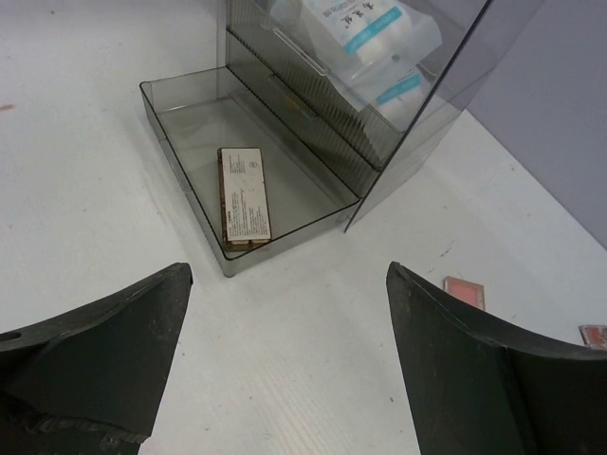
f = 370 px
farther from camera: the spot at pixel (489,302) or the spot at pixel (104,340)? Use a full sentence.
As for the spot at pixel (489,302) and the spot at pixel (104,340), the farther away is the spot at pixel (489,302).
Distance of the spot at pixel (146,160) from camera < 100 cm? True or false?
True.
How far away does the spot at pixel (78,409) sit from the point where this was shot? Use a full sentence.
The spot at pixel (78,409) appears at a camera distance of 8 cm.
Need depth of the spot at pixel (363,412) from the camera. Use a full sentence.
The scene depth at the spot at pixel (363,412) is 34 cm.
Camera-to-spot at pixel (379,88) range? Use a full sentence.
The camera sees the spot at pixel (379,88) at a depth of 32 cm.
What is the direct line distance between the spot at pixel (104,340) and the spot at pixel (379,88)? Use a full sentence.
Between the spot at pixel (104,340) and the spot at pixel (379,88), the distance is 30 cm.
